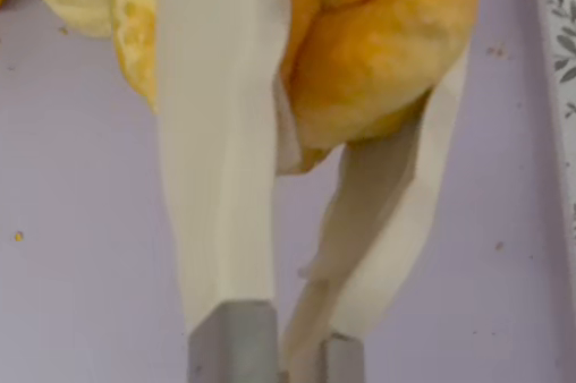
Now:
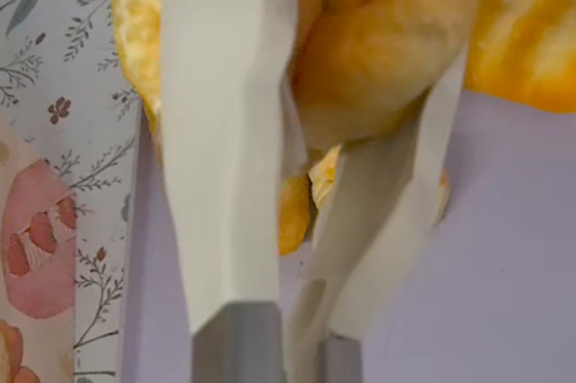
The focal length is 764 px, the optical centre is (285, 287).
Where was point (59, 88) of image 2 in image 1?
out of view
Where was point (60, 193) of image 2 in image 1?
out of view
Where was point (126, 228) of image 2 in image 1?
out of view
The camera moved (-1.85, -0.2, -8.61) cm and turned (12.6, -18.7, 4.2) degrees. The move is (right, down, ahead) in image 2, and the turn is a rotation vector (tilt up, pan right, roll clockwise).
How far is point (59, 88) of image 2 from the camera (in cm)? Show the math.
Match in image 1: out of view, so can't triangulate
Estimated depth ≈ 47.2 cm
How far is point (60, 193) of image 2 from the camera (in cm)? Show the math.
Match in image 1: out of view, so can't triangulate
Estimated depth ≈ 41.3 cm
